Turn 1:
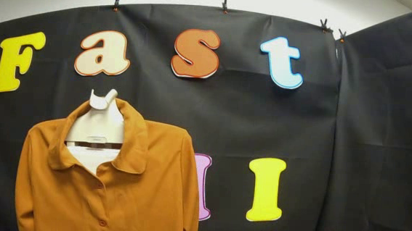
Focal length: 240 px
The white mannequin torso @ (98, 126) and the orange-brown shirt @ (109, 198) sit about 17.9 centimeters from each other.
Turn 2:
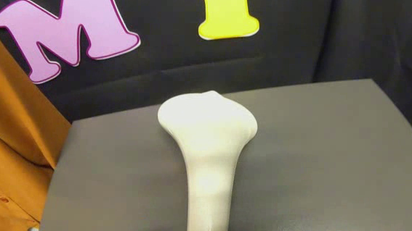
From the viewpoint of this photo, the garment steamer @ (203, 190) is 19.9 centimeters away.
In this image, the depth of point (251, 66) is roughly 71.5 centimeters.
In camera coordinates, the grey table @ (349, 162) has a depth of 23.1 centimeters.
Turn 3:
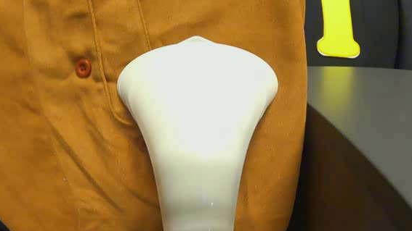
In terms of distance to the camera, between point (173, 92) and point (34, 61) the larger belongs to point (34, 61).
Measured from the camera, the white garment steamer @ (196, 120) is 12.1 centimeters away.
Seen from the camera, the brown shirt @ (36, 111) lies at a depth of 16.7 centimeters.
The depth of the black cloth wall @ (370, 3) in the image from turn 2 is 46.6 centimeters.
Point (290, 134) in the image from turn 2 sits 27.6 centimeters from the camera.
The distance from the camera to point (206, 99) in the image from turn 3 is 12.8 centimeters.
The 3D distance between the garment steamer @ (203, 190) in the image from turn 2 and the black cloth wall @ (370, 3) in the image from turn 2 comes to 69.4 centimeters.
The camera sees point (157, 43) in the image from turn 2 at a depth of 61.7 centimeters.
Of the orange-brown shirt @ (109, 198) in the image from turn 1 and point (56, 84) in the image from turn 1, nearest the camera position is the orange-brown shirt @ (109, 198) in the image from turn 1.
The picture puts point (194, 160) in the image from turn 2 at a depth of 22.4 centimeters.
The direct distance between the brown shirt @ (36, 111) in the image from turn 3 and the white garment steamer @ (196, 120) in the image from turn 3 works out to 14.7 centimeters.
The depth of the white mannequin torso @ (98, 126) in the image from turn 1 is 47.8 centimeters.
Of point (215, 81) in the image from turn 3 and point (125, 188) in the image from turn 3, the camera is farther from point (125, 188) in the image from turn 3.
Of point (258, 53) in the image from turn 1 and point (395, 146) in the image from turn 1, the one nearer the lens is point (395, 146) in the image from turn 1.
